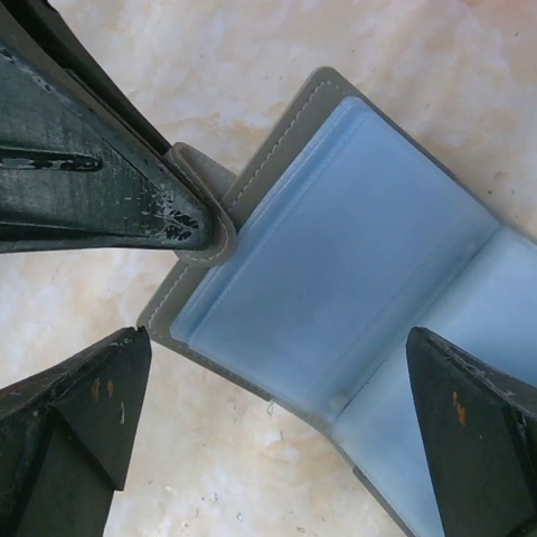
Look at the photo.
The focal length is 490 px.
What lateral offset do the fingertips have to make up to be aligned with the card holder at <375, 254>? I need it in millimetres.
right: 31mm

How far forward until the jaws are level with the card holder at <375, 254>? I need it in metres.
around 0.021m

